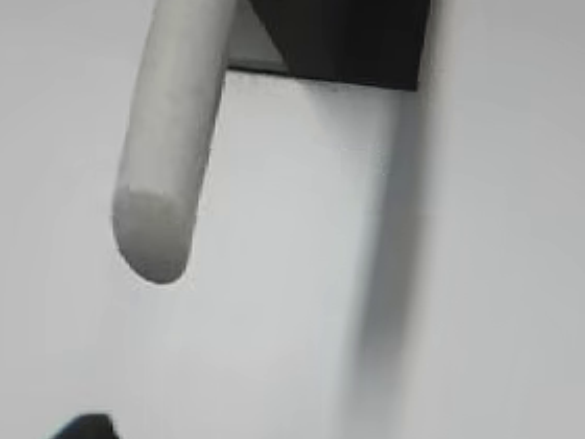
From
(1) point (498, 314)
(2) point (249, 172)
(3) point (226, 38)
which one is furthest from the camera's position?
(2) point (249, 172)

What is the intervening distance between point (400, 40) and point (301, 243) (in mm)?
85

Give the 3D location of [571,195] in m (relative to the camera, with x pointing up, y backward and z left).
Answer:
(0.009, -0.368, -0.102)

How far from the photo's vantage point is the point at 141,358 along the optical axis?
15.33 inches

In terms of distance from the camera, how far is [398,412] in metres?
0.366

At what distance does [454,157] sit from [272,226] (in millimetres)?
73

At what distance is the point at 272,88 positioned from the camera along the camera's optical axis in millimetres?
401

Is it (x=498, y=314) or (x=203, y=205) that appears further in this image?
(x=203, y=205)

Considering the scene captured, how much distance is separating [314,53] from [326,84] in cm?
2.6

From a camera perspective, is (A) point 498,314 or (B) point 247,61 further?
(B) point 247,61

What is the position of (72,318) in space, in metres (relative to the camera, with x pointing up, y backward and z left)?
(-0.038, -0.398, 0.083)

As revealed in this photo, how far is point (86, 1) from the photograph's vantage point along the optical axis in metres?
0.425

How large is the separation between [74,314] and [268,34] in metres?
0.130

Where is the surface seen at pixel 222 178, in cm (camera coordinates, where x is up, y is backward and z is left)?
(1.5, -39.8, 2.6)

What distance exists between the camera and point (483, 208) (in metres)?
0.374

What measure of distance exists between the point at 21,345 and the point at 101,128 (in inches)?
3.49

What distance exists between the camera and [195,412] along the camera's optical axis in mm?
381

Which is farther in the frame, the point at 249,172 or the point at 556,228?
the point at 249,172

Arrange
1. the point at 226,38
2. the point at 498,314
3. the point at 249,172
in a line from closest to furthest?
1. the point at 226,38
2. the point at 498,314
3. the point at 249,172

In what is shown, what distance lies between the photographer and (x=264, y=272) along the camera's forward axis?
0.387 meters

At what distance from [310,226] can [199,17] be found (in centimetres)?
14.7

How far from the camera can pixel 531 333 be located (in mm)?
361

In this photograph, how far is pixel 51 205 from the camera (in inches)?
16.13
